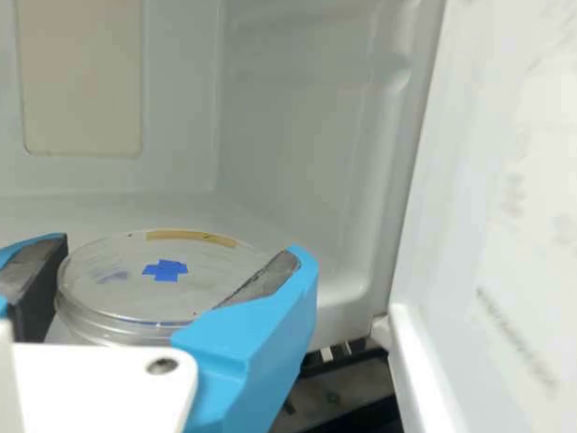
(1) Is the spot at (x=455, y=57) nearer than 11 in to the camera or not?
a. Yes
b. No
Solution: a
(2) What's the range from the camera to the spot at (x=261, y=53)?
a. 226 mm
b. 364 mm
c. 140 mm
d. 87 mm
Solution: b
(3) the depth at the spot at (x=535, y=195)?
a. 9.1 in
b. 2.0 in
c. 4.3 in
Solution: c
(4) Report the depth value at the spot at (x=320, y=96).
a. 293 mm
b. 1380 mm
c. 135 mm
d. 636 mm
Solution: a
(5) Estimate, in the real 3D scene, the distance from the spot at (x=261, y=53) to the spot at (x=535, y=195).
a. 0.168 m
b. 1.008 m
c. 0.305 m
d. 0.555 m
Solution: c
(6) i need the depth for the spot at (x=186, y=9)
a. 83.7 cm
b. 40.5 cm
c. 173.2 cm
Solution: b
